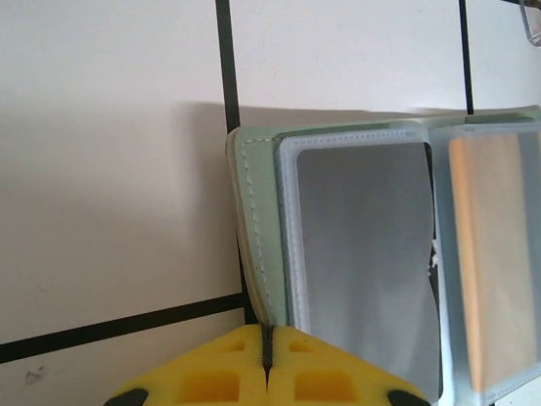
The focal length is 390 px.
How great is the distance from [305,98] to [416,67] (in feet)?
0.161

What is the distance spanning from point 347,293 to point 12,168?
8.4cm

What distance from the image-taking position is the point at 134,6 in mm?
91

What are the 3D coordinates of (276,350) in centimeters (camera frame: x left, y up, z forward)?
(-0.1, -3.0, 7.7)

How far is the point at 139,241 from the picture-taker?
0.299 ft

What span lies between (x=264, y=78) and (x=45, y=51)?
54 mm

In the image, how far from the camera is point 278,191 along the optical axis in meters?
0.093

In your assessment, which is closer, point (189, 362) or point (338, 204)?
point (189, 362)

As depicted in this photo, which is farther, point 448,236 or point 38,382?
point 448,236

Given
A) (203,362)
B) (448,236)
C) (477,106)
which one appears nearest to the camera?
(203,362)

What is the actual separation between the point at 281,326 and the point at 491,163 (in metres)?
0.093

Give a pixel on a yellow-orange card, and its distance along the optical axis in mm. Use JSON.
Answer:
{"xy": [504, 263], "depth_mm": 135}

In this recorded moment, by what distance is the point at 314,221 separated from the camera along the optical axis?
9.7cm

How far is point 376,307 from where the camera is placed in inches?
4.23

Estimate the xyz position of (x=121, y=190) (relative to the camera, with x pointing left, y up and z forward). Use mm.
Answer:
(35, 3, 89)

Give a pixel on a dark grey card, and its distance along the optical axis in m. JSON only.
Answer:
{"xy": [367, 252], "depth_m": 0.106}

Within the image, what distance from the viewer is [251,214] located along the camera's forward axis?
0.297 ft

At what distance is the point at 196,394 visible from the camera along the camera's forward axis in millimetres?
71

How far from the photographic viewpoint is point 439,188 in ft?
0.407
